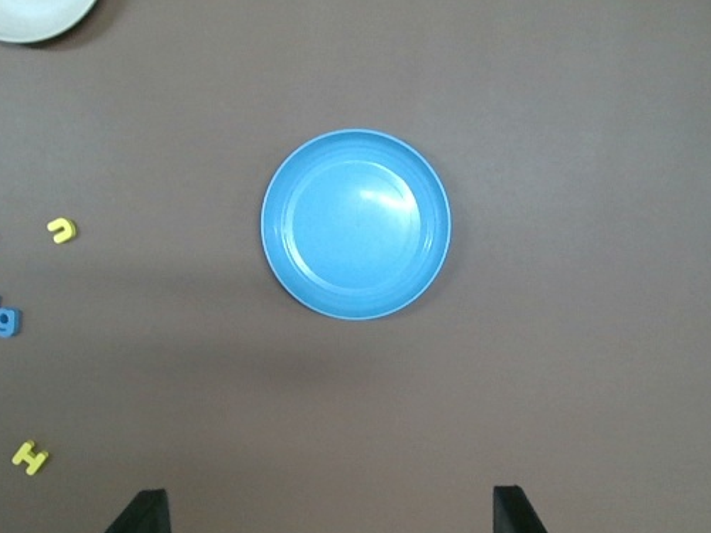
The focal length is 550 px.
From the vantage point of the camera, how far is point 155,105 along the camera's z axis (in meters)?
0.598

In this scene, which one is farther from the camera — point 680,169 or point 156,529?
point 680,169

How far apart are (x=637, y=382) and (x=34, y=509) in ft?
2.354

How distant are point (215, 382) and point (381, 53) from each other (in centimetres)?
40.1

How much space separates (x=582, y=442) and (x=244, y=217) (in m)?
0.452

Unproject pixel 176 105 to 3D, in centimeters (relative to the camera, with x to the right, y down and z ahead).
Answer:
(-19.0, -17.1, 59.7)

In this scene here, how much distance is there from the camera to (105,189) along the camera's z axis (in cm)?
60.8

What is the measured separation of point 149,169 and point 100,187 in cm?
6.0

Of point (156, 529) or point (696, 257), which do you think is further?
point (696, 257)

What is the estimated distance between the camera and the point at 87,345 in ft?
2.049

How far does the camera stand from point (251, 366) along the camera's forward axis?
0.616 m

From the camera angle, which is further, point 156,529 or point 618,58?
point 618,58

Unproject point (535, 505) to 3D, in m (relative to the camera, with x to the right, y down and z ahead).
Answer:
(0.207, 0.275, 0.610)

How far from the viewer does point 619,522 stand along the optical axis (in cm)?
60.6

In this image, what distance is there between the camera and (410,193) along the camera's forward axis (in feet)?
1.915

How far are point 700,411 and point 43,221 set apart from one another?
29.91 inches

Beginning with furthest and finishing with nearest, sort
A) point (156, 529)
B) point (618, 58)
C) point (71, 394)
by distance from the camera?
point (71, 394)
point (618, 58)
point (156, 529)

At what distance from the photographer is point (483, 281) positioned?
593 mm

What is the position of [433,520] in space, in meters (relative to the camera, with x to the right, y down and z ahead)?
(0.091, 0.296, 0.618)

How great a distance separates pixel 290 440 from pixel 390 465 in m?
0.119

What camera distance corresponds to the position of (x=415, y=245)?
58.7cm

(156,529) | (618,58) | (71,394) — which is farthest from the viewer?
(71,394)

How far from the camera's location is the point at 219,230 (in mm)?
605
